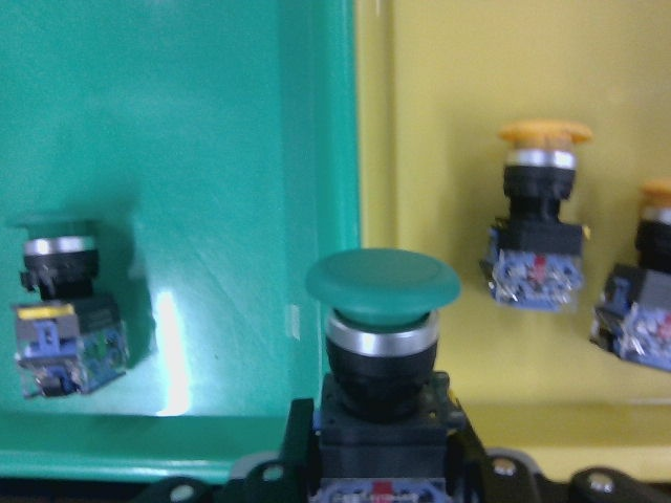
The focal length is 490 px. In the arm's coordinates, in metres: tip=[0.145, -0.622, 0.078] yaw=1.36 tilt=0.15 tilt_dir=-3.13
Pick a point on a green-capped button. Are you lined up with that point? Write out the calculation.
Green-capped button: at (381, 287)
Going straight down, the gripper lands at: (373, 427)
Gap right in the picture ≈ 0.001 m
Gap up in the picture ≈ 0.047 m
Picture right, in the arm's axes = (cos(yaw), sin(yaw)) = (cos(1.36), sin(1.36)) = (0.209, 0.978)
Picture up, in the arm's axes = (-sin(yaw), cos(yaw)) = (-0.978, 0.209)
Move = gap right × picture right + gap up × picture up = 0.001 × (0.209, 0.978) + 0.047 × (-0.978, 0.209) = (-0.046, 0.011) m
Target = tip + move = (0.145, -0.622) + (-0.046, 0.011) = (0.099, -0.611) m
Distance to move = √((-0.046)² + 0.011²) = 0.047 m
Lined up (within 0.02 m)? 0.047 ≥ 0.02, so no
